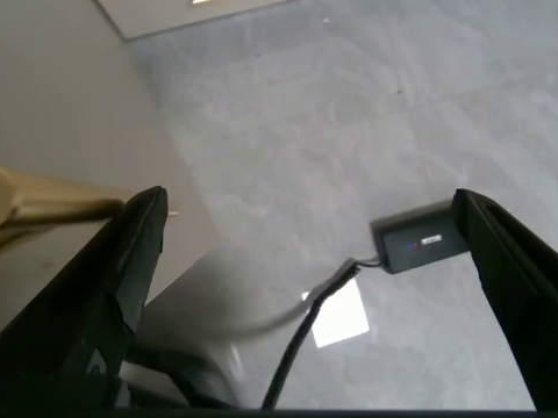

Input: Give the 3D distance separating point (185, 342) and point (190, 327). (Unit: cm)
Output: Roughly 3 centimetres.
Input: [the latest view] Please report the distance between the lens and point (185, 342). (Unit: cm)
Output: That's 75 centimetres.
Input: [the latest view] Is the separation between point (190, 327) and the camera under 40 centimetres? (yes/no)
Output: no
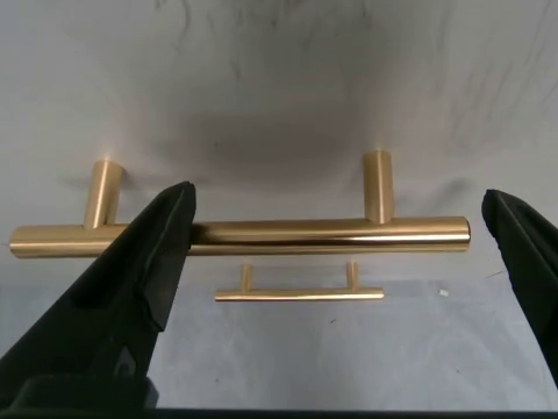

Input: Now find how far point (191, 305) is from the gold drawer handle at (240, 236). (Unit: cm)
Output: Just about 41 centimetres.
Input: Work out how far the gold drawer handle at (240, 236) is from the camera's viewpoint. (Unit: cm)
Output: I'd estimate 13 centimetres.
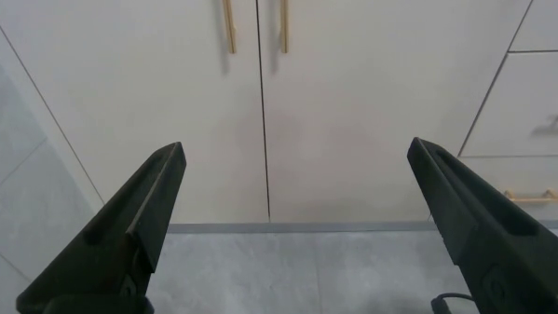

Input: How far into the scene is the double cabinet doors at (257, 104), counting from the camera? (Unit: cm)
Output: 54 centimetres.
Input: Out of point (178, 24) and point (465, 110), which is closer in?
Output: Point (178, 24) is nearer the lens.
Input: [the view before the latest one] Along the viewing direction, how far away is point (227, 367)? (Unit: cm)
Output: 48 centimetres or so.
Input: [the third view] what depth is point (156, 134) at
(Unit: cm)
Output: Somewhere near 57 centimetres.
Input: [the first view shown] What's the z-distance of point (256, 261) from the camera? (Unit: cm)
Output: Depth: 75 centimetres.
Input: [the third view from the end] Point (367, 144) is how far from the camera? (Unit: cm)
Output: I'd say 77 centimetres.
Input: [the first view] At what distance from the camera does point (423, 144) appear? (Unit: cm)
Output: The depth is 78 centimetres.
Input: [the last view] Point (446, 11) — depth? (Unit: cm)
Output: Close to 45 centimetres.
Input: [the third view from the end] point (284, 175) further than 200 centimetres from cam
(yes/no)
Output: no
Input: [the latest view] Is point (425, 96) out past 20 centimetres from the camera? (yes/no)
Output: yes
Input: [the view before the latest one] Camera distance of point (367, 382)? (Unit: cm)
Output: That's 46 centimetres.
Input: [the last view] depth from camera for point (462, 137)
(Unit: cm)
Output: Somewhere near 61 centimetres.
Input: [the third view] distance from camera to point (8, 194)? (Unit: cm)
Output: Somewhere near 50 centimetres.
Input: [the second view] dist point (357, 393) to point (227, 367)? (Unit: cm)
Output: Approximately 16 centimetres.
